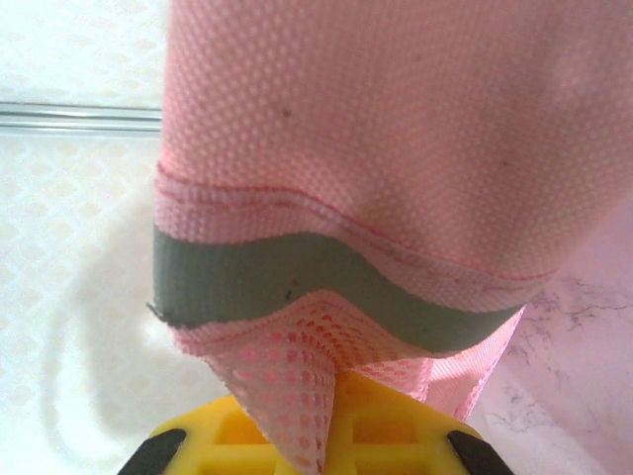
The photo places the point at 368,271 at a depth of 0.064 metres.
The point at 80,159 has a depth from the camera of 0.609 metres.
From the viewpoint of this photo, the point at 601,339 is 0.256 metres away.
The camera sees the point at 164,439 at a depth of 0.061 metres.
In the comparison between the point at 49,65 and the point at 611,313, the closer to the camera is the point at 611,313.
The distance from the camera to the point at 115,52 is 0.470 metres.
